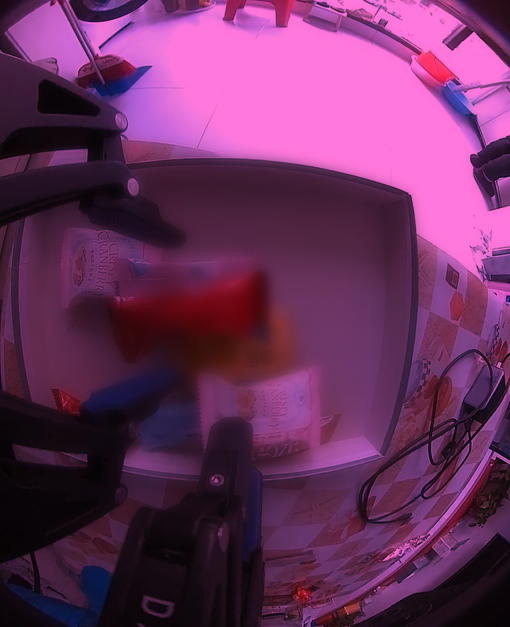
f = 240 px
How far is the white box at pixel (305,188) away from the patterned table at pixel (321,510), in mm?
322
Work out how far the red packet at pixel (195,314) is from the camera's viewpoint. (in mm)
134
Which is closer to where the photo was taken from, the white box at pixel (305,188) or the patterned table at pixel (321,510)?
white box
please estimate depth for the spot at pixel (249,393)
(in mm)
144
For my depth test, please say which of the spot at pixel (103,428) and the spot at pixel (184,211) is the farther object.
spot at pixel (184,211)
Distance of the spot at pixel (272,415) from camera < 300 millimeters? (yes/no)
Yes
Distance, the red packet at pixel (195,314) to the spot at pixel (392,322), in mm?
148
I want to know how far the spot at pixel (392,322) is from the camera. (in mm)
166
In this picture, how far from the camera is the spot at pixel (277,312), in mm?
167
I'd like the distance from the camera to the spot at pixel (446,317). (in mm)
188
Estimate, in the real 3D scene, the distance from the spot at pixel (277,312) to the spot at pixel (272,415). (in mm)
70
